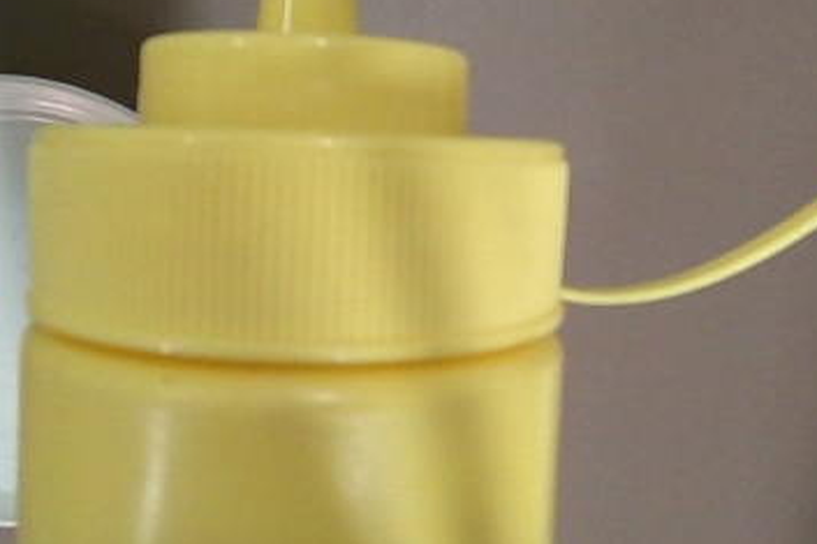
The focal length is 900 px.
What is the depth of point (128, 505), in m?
0.081
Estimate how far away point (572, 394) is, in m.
0.459
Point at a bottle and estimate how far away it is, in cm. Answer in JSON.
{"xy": [288, 438], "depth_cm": 7.8}
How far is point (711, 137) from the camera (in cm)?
42.6
